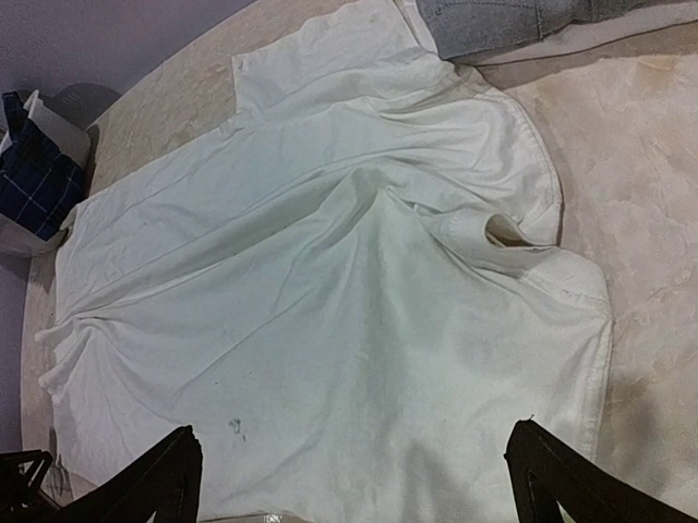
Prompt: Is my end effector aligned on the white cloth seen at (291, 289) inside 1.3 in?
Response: No

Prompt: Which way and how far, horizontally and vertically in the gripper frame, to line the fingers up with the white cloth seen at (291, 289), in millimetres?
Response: Left by 42 mm, then down by 40 mm

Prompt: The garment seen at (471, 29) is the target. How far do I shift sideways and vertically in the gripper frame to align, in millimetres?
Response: Right by 74 mm, then up by 136 mm

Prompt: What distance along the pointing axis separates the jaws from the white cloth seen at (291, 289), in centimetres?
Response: 16.5 cm

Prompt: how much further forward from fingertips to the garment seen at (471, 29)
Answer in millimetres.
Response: 169 mm

